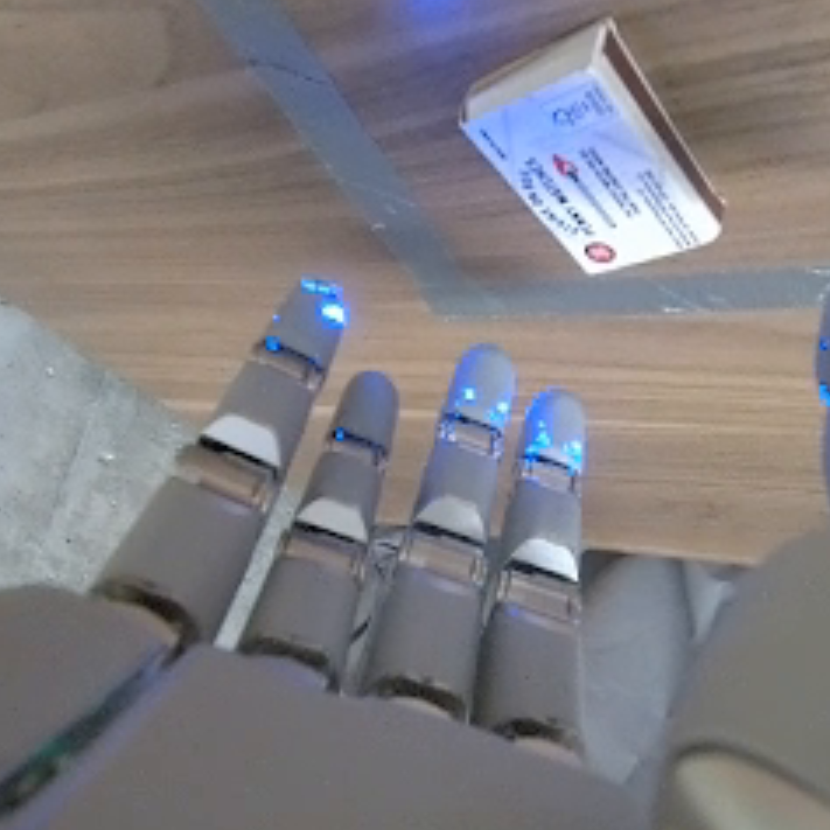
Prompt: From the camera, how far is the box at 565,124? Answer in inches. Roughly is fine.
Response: 6 inches

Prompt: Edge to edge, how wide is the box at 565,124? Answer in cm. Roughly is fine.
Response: 4 centimeters

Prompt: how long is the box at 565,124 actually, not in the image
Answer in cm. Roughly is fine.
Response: 5 centimeters

